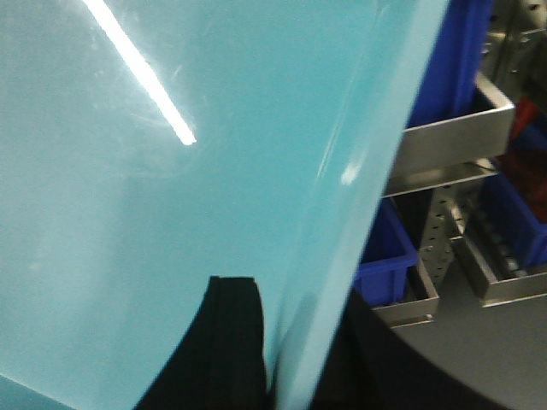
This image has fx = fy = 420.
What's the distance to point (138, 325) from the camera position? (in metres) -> Roughly 0.190 m
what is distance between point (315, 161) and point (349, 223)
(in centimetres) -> Roughly 8.3 cm
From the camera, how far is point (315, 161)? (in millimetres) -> Roughly 175 mm
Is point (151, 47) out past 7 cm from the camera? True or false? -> True
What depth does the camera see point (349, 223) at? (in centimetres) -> Roughly 9.4 cm
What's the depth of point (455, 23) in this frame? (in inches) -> Roughly 16.0 in
